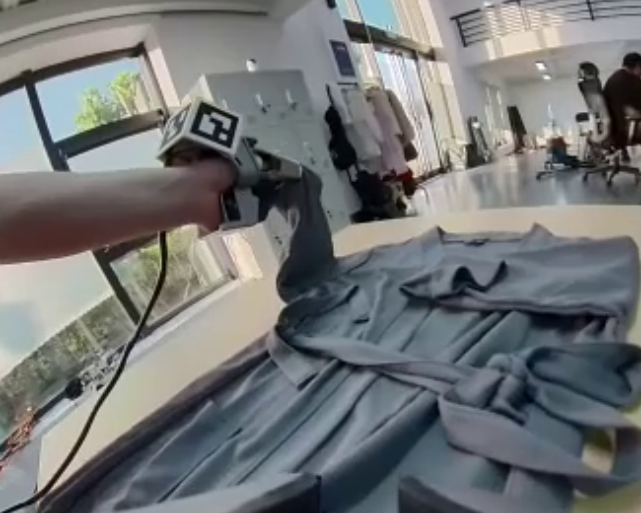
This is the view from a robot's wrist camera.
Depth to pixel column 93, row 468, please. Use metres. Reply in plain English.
Judging by eye, pixel column 93, row 468 is 0.24 m from the camera.
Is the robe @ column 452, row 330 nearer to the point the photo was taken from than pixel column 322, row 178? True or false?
True
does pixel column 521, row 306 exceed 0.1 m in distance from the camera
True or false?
True
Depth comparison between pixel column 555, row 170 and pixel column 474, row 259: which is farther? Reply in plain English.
Of pixel column 555, row 170 and pixel column 474, row 259, the one sitting further away is pixel column 555, row 170.
